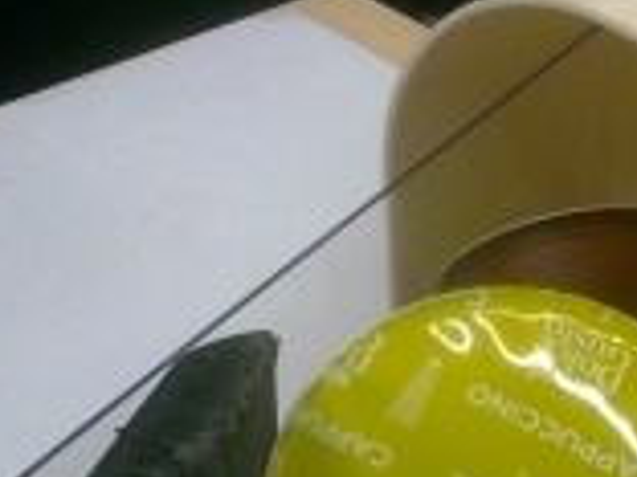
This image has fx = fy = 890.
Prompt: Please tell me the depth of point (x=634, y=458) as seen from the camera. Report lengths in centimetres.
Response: It's about 8.5 centimetres away.

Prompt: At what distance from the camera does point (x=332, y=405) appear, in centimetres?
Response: 9.3 centimetres or so.

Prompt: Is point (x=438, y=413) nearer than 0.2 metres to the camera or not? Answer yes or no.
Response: Yes.

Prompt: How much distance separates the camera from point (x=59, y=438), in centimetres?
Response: 33.3 centimetres, roughly.

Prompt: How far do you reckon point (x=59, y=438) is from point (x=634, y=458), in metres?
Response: Approximately 0.283 metres.

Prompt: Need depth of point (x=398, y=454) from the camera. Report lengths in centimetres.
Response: Approximately 8.9 centimetres.

